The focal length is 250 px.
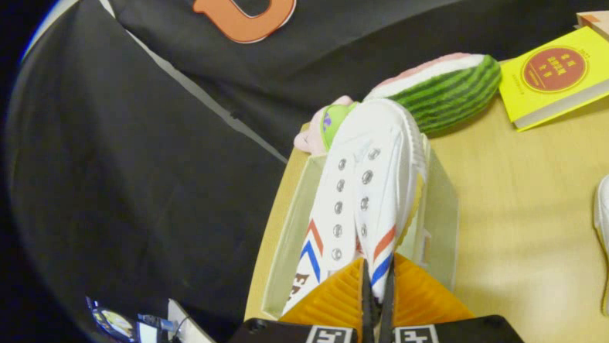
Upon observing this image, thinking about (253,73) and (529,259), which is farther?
(253,73)

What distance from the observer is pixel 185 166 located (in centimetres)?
90.5

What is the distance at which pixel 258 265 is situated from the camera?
1.905 ft

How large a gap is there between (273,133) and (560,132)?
1024 mm

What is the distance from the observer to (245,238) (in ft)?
3.363

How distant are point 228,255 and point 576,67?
1.254 metres

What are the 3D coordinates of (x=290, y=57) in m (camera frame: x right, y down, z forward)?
(-0.065, -0.405, 0.716)

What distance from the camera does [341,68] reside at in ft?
2.269

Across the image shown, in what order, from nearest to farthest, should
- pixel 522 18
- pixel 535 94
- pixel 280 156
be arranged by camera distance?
1. pixel 535 94
2. pixel 522 18
3. pixel 280 156

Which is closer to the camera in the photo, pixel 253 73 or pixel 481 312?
pixel 481 312

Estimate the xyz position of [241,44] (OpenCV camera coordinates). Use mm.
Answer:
(-247, -471, 721)

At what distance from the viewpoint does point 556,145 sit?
244 mm

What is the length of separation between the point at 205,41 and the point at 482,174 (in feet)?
3.165

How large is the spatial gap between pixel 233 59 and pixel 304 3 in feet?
1.161

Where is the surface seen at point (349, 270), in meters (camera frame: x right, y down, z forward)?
(0.021, 0.061, 0.122)

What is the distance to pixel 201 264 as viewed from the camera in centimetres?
88.1

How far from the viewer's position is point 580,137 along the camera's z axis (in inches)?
8.17

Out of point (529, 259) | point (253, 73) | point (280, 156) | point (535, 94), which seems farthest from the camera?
point (280, 156)

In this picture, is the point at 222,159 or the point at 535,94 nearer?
the point at 535,94

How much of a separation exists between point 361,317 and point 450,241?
269mm

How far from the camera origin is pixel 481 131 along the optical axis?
37.3 centimetres

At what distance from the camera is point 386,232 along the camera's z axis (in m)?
0.120

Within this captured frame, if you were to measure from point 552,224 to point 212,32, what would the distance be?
106.4 cm
